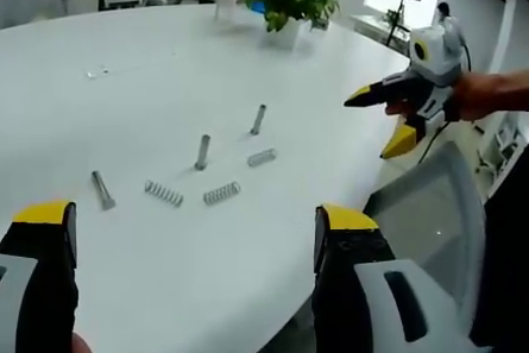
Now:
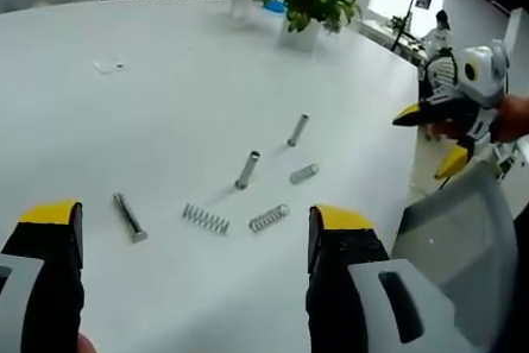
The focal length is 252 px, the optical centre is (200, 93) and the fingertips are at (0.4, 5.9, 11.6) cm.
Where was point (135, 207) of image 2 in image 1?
[108, 182]
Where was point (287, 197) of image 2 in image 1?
[242, 177]
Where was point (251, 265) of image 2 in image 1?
[202, 232]
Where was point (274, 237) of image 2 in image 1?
[226, 209]
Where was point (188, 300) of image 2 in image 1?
[144, 257]
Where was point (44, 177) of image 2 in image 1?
[39, 164]
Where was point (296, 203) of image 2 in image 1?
[250, 183]
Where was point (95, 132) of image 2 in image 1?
[82, 126]
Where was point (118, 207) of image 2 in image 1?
[95, 183]
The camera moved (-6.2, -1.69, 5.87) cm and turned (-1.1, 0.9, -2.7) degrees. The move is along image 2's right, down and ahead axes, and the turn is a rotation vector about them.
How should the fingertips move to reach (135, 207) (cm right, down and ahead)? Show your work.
In image 1: (108, 182)
Lens distortion: too large to triangulate
Estimated depth ≈ 25.0 cm
Right of the camera ≈ -7.1 cm
Down from the camera ≈ 12.6 cm
Offset = (right, down, depth) - fingertips = (-7.1, 12.6, 25.0) - (0.4, 5.9, 11.6) = (-7.5, 6.7, 13.4) cm
If I closed now, would that point be between the fingertips? no
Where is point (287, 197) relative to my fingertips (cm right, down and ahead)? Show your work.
In image 1: (242, 177)
Lens distortion: too large to triangulate
Estimated depth ≈ 29.5 cm
Right of the camera ≈ 11.3 cm
Down from the camera ≈ 13.7 cm
Offset = (right, down, depth) - fingertips = (11.3, 13.7, 29.5) - (0.4, 5.9, 11.6) = (10.9, 7.8, 17.9) cm
If I closed now, would that point be between the fingertips? no
